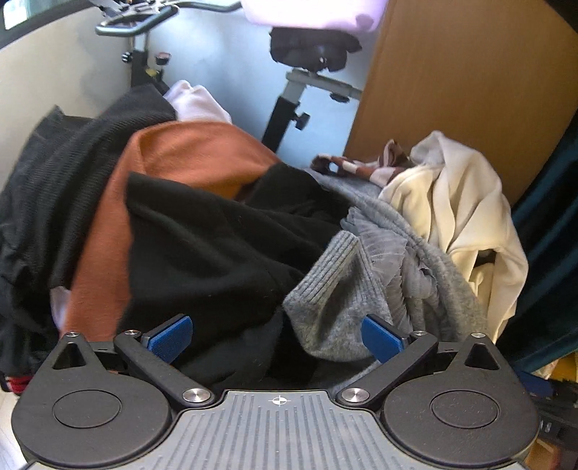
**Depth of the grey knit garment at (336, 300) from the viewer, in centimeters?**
The distance between the lens and the grey knit garment at (336, 300) is 18.9 cm.

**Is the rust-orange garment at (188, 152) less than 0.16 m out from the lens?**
no

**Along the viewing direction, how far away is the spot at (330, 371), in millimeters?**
The spot at (330, 371) lies at roughly 181 mm from the camera.

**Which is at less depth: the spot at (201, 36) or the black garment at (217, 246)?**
In the comparison between the spot at (201, 36) and the black garment at (217, 246), the closer to the camera is the black garment at (217, 246).

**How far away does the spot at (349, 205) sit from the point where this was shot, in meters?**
The spot at (349, 205) lies at roughly 0.244 m from the camera.

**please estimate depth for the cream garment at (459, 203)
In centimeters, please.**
The estimated depth of the cream garment at (459, 203) from the camera is 21.9 cm.

